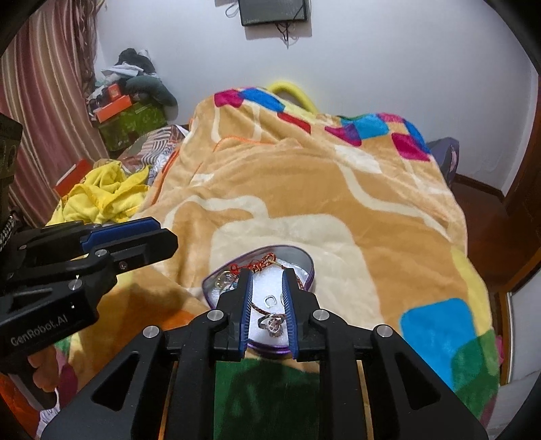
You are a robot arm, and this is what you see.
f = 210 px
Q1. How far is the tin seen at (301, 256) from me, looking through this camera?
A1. 0.188 m.

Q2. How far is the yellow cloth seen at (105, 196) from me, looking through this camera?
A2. 0.468 m.

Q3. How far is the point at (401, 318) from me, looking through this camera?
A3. 0.149 m.

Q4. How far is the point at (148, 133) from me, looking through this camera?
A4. 0.987 m.

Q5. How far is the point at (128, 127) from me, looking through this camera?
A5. 1.173 m.

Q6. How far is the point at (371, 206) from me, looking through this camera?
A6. 0.241 m.

